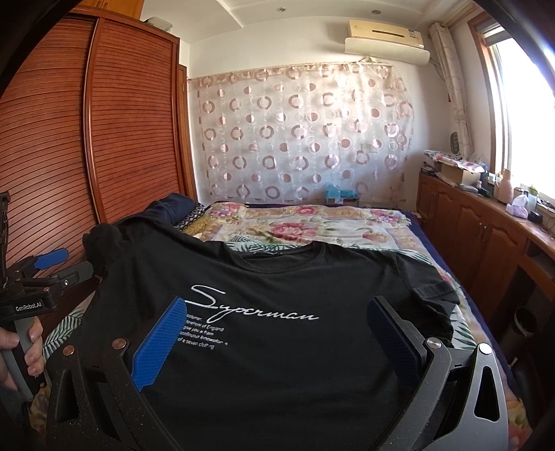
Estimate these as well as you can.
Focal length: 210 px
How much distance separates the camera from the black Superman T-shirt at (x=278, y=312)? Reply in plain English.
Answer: The range from the camera to the black Superman T-shirt at (x=278, y=312) is 0.283 m.
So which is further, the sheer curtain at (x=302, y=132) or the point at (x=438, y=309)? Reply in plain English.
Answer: Measured from the camera, the farther of the sheer curtain at (x=302, y=132) and the point at (x=438, y=309) is the sheer curtain at (x=302, y=132).
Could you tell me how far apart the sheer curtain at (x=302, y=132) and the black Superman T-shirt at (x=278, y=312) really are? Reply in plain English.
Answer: Straight-line distance, the sheer curtain at (x=302, y=132) to the black Superman T-shirt at (x=278, y=312): 1.930 m.
